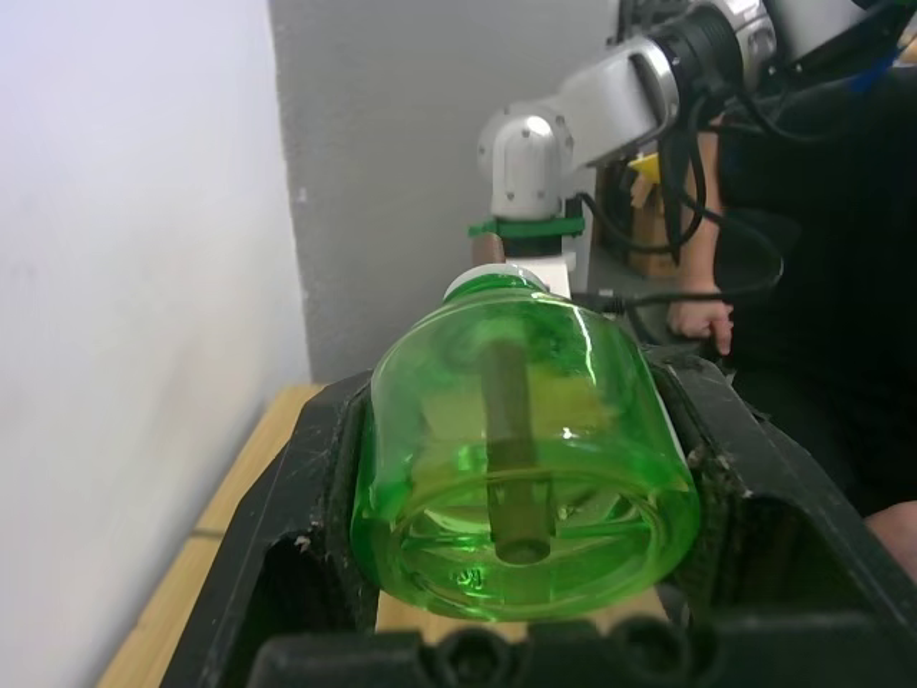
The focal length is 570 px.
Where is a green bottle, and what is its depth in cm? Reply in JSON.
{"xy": [526, 493], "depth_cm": 6.7}
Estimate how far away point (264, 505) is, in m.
0.064
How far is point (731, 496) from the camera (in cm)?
6.2
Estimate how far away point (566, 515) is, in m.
0.071
